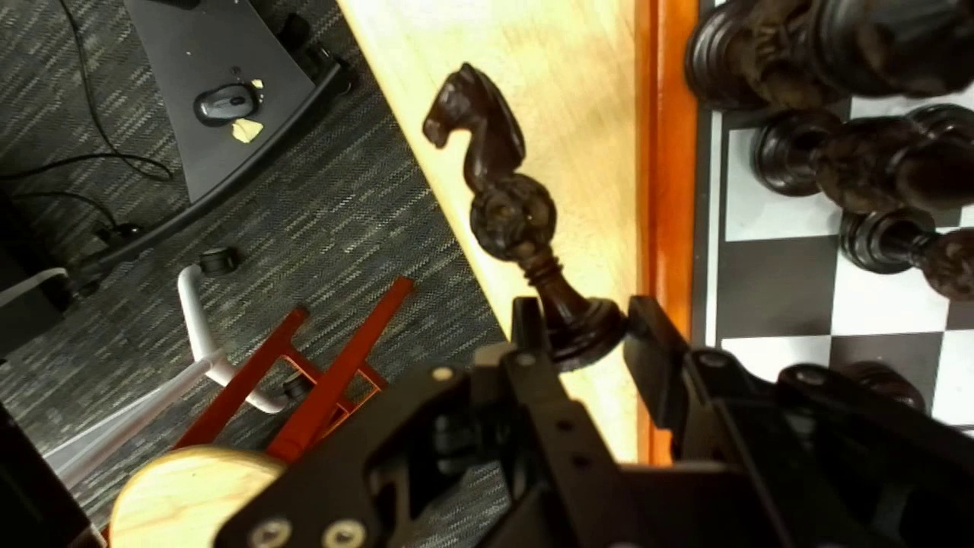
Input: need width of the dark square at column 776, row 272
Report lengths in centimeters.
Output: About 4.2 centimeters.
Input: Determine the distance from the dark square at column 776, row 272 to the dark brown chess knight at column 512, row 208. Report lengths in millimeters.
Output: Roughly 124 millimeters in a straight line.
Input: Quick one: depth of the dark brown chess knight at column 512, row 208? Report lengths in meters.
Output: Estimated at 0.151 meters.
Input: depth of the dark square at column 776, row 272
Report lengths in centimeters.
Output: It's about 21.5 centimeters away.
